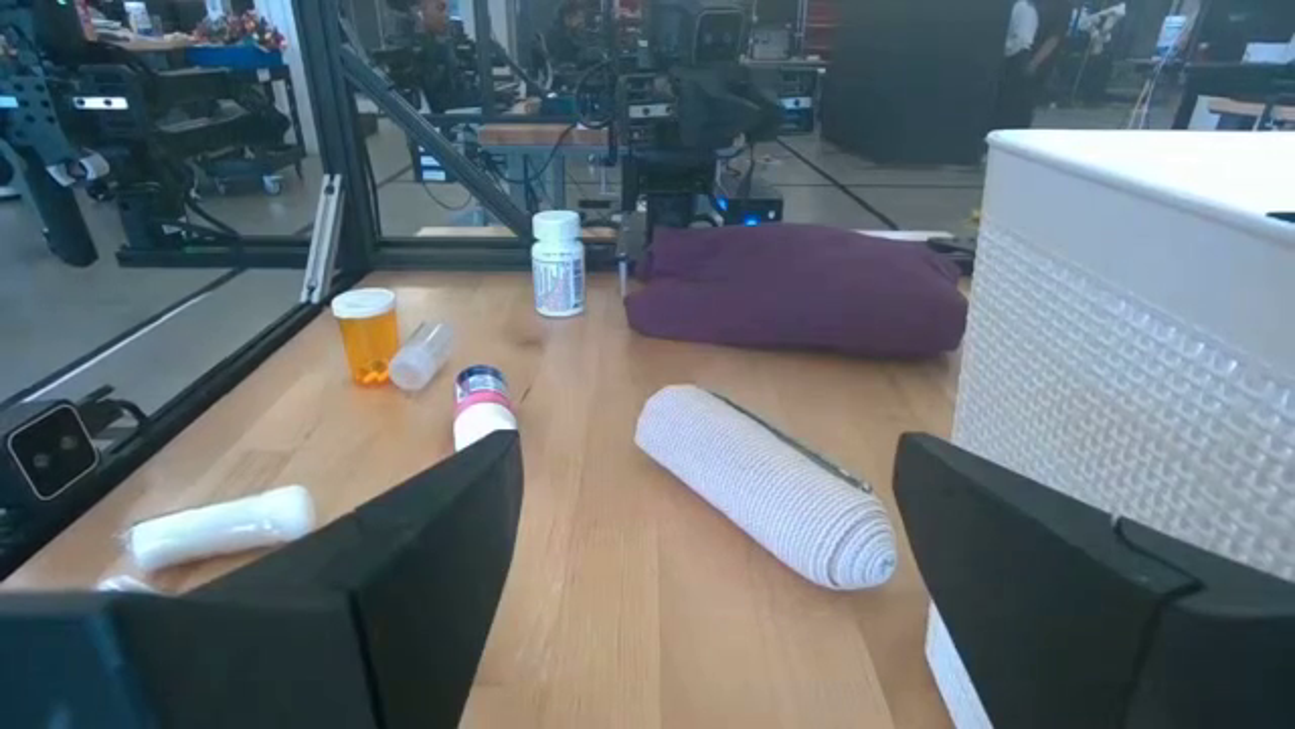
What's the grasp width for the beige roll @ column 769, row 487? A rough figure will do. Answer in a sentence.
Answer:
Side to side, the width of the beige roll @ column 769, row 487 is about 5 centimetres.
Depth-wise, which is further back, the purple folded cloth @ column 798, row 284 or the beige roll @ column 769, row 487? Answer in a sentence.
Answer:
As for the purple folded cloth @ column 798, row 284 and the beige roll @ column 769, row 487, the farther away is the purple folded cloth.
